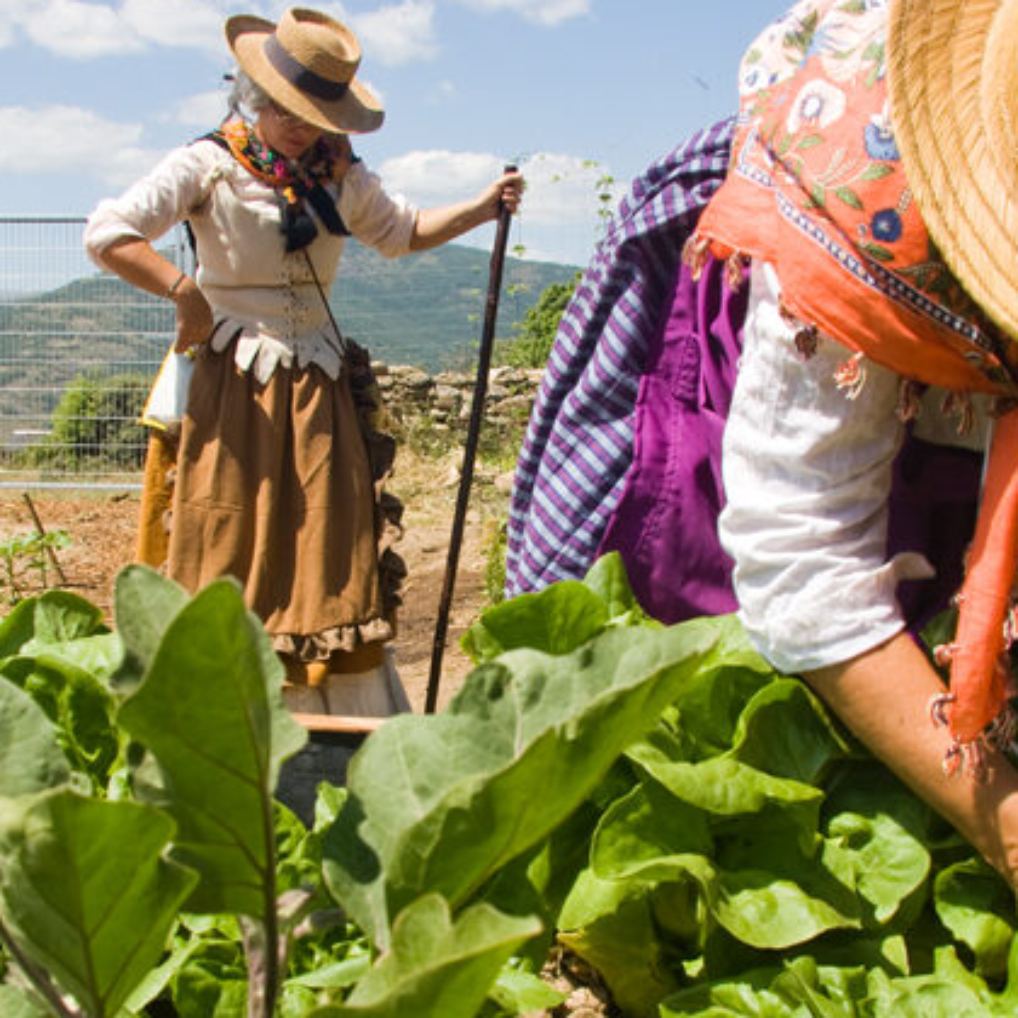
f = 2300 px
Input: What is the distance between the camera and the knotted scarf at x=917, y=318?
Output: 1.41 metres
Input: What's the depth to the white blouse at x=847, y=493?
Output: 1.45 metres
